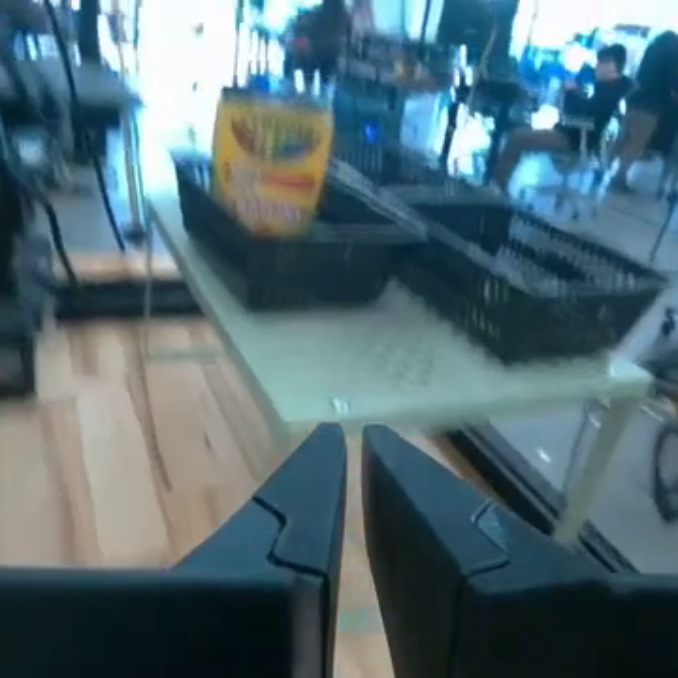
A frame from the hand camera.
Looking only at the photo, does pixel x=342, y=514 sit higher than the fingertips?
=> No.
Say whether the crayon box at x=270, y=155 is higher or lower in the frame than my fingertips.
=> In the frame, the crayon box at x=270, y=155 appears higher than the fingertips.
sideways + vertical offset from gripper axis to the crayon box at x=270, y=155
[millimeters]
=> It's 32 mm left and 31 mm up in the gripper's frame.
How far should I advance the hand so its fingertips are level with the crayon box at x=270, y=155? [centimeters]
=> About 30.9 cm, forward only.
